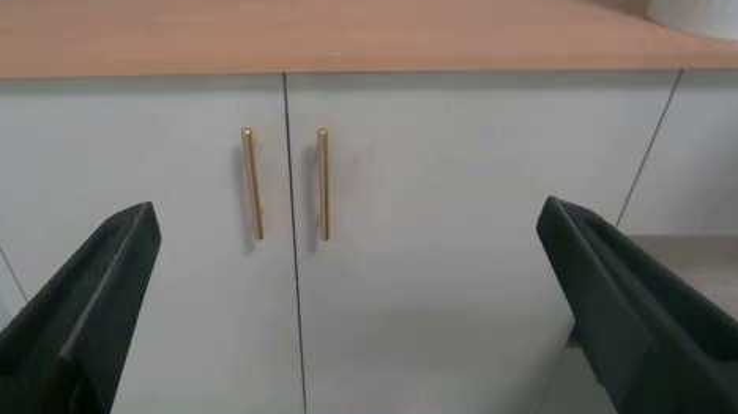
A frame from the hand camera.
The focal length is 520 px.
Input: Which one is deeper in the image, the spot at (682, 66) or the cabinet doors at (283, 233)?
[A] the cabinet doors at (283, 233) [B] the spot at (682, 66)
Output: [A] the cabinet doors at (283, 233)
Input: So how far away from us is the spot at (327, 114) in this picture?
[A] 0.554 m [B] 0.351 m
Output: [A] 0.554 m
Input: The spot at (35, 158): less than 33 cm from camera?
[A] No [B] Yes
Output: [A] No
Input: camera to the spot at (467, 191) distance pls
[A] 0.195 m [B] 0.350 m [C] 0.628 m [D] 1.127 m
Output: [C] 0.628 m
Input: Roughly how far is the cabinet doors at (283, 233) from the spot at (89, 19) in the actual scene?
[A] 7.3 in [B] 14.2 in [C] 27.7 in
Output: [B] 14.2 in
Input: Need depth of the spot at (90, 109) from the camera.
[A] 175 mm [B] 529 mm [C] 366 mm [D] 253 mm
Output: [B] 529 mm
